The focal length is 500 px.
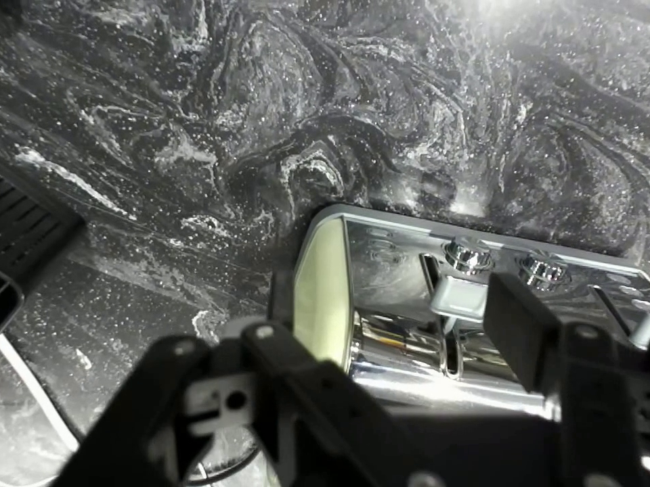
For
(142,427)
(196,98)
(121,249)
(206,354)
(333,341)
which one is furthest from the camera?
(121,249)

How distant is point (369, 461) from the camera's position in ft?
0.24

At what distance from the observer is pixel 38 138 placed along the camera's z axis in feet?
1.20

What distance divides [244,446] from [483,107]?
0.40m

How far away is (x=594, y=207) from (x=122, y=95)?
0.37 meters

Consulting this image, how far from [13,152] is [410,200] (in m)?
0.31

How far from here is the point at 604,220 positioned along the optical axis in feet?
1.35

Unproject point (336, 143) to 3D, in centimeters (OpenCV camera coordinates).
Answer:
(0.8, -7.5, 37.6)

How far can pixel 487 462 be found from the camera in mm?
85

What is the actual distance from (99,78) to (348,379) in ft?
1.10

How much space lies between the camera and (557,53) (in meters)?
0.35

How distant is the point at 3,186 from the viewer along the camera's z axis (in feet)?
1.15

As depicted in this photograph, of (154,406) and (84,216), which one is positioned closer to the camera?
(154,406)

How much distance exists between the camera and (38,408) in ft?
1.60

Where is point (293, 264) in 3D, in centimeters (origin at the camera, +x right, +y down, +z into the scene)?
(-2.7, 1.8, 42.1)

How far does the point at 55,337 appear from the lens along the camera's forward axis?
1.470ft

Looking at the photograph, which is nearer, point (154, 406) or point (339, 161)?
point (154, 406)

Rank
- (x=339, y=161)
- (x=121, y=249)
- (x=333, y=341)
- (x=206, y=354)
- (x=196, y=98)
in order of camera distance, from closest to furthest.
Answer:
(x=206, y=354) < (x=333, y=341) < (x=196, y=98) < (x=339, y=161) < (x=121, y=249)

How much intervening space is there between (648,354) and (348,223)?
0.827 ft

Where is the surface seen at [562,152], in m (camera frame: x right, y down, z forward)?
(0.179, -0.069, 0.386)

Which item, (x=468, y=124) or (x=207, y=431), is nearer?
(x=207, y=431)

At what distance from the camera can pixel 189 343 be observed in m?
0.11

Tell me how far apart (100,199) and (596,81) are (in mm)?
381
